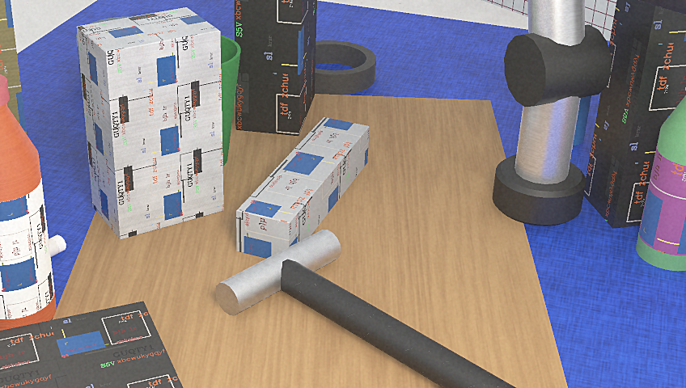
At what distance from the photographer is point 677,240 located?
34.27 inches

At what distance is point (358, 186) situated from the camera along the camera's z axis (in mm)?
983

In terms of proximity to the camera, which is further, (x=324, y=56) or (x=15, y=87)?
(x=324, y=56)

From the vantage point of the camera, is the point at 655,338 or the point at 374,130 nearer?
the point at 655,338

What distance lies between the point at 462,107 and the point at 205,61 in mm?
368

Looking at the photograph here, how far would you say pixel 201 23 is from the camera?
862mm

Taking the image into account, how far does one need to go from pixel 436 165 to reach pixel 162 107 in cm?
29.2

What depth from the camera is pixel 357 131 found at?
99.1 cm

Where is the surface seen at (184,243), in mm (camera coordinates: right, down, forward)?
(-132, 41, 887)

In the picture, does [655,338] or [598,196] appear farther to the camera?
[598,196]

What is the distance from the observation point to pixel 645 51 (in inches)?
33.72

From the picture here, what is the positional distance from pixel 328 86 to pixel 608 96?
33.9 centimetres

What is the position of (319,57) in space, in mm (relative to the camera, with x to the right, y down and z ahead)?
(-27, -156, 1228)

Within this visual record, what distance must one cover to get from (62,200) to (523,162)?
0.41 metres

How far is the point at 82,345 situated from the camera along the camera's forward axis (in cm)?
75.2

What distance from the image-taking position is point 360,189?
97.7 cm

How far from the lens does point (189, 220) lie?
0.92 meters
